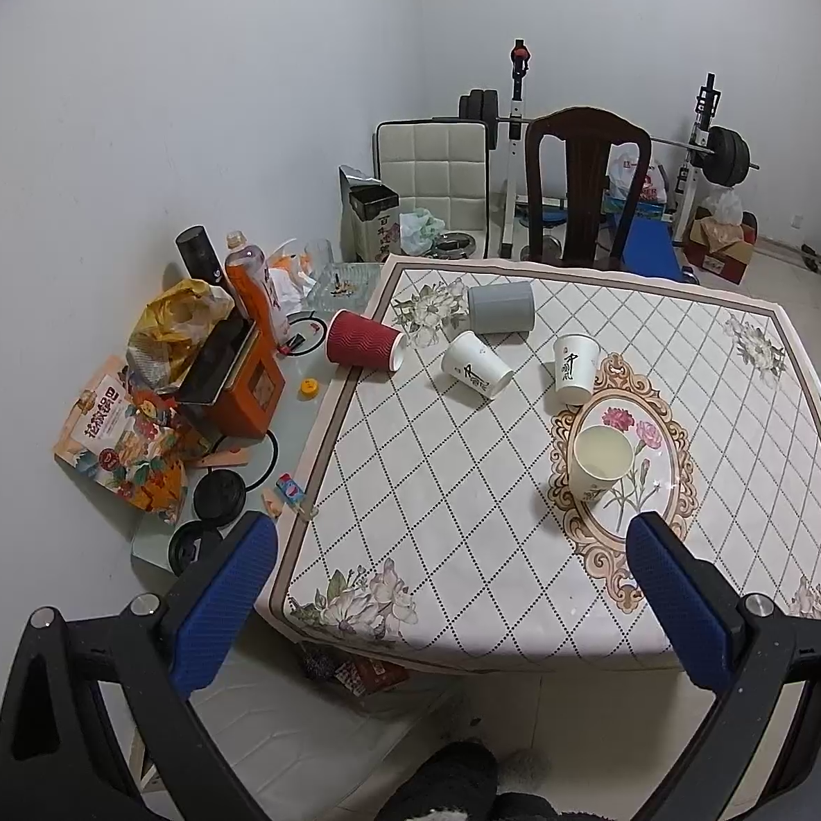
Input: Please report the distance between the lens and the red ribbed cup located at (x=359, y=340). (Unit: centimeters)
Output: 62.5 cm
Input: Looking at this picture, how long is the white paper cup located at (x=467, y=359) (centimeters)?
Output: 9.7 cm
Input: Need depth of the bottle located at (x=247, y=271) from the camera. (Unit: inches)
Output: 23.2 in
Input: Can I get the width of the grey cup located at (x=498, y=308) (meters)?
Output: 0.105 m
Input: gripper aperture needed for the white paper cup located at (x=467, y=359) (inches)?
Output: 2.4 in
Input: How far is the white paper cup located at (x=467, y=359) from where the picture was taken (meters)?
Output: 0.600 m
